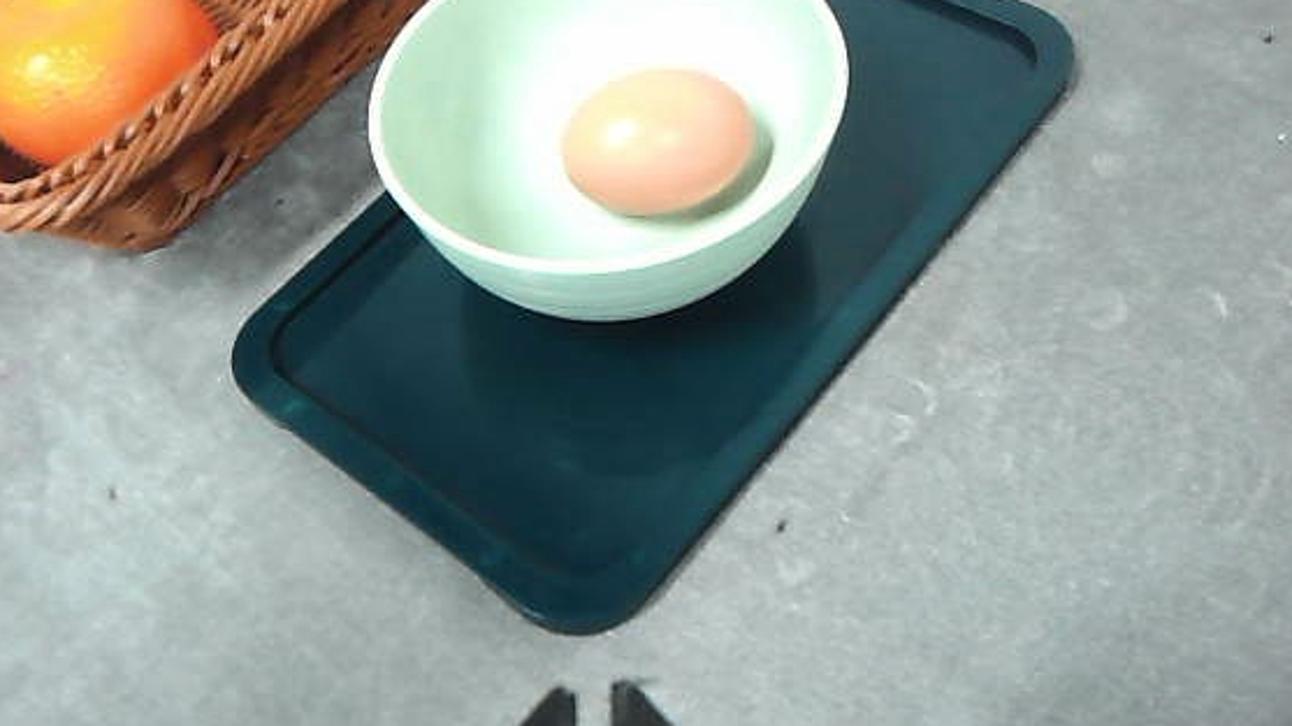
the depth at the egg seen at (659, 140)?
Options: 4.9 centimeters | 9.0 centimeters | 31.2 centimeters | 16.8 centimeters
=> 31.2 centimeters
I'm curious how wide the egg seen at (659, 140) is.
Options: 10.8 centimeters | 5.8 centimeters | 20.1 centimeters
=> 5.8 centimeters
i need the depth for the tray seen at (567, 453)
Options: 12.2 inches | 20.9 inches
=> 12.2 inches
